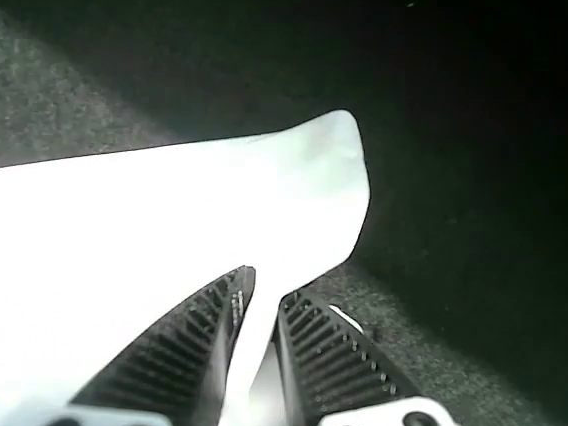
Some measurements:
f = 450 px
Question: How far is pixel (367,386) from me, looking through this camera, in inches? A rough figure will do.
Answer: 3

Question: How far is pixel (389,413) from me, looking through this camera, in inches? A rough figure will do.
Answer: 3

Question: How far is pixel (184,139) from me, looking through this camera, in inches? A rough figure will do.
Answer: 5

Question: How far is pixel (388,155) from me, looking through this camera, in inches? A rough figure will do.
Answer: 5

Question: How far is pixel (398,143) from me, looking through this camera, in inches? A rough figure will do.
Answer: 5

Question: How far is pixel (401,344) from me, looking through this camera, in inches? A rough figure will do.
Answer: 5

